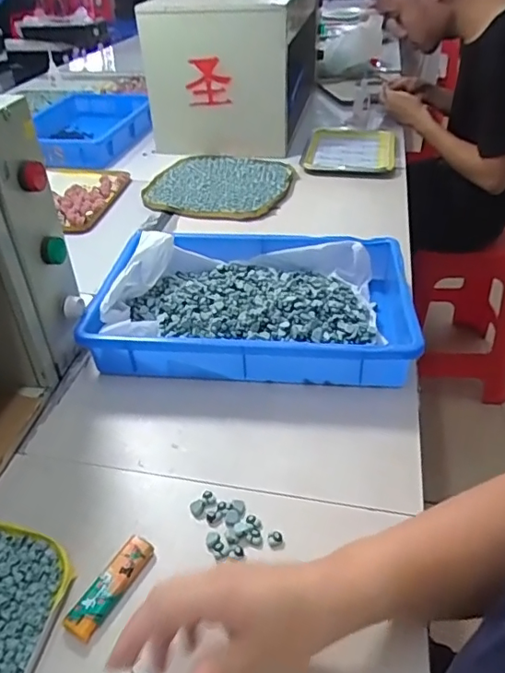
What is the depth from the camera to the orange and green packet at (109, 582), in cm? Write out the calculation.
Edge pixels: (146, 540), (71, 634)
Actual size across the line of sight ≈ 9.1 cm
Size in the image = sqrt((146 - 71)^2 + (634 - 540)^2) = 120 px
Focal length ≈ 520 px
Depth = focal length * actual size / size in the image = 520 * 9.1 / 120 = 39.4 cm
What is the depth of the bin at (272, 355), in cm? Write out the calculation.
Edge pixels: (78, 322), (424, 340)
Actual size across the line of sight ≈ 42.5 cm
Size in the image = sqrt((424 - 78)^2 + (340 - 322)^2) = 346 px
Depth = focal length * actual size / size in the image = 520 * 42.5 / 346 = 63.9 cm
